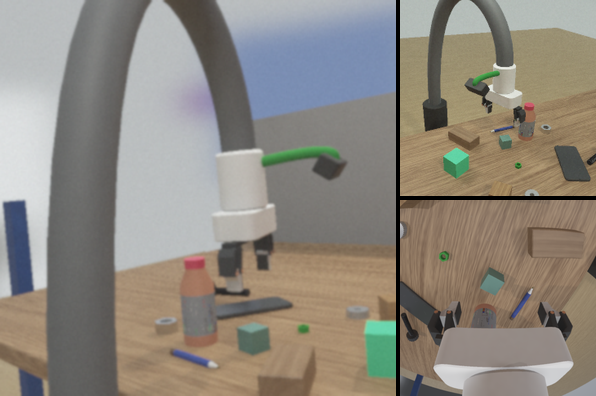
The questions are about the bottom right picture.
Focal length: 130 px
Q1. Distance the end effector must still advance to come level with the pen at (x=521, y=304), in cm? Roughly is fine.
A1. 9 centimeters

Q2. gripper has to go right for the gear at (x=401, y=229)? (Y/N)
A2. N

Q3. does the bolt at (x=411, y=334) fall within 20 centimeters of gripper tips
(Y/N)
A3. N

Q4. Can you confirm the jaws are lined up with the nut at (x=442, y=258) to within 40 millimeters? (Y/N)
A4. N

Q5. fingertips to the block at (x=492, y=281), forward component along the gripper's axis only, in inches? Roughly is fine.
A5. 3 inches

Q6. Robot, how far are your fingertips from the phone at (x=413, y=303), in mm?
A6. 228 millimeters

